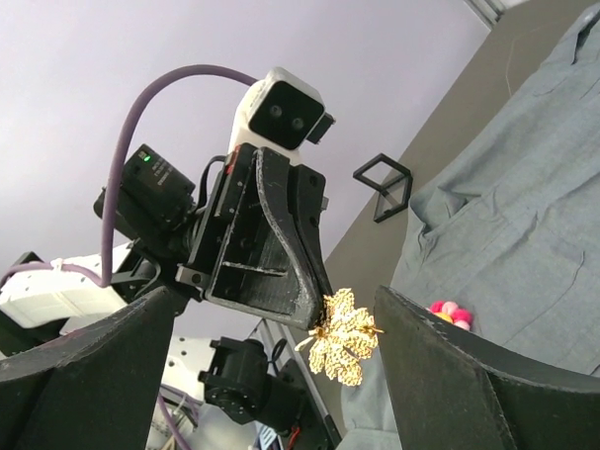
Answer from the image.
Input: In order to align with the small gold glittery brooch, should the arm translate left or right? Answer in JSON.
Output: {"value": "right"}
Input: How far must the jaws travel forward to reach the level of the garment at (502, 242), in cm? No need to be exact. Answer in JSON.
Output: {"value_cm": 18}
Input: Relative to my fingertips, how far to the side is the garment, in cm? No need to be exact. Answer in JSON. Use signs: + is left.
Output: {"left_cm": -24}
